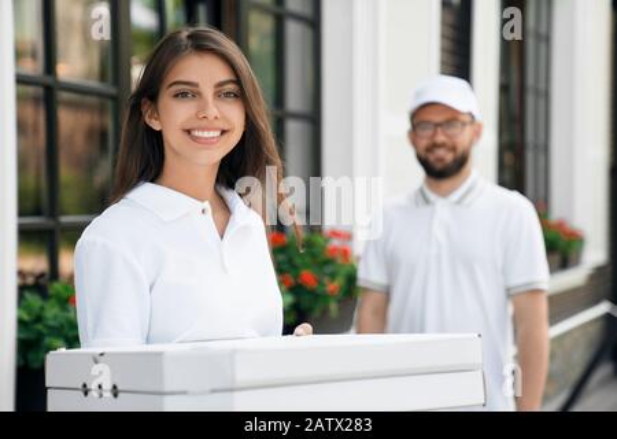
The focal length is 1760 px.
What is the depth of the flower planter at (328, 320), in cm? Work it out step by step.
Edges: (313, 332), (355, 308)
Physical span ≈ 22.1 cm
Span in the image = sqrt((355 - 313)^2 + (332 - 308)^2) = 48 px
Depth = focal length * physical span / span in the image = 1760 * 22.1 / 48 = 810.3 cm
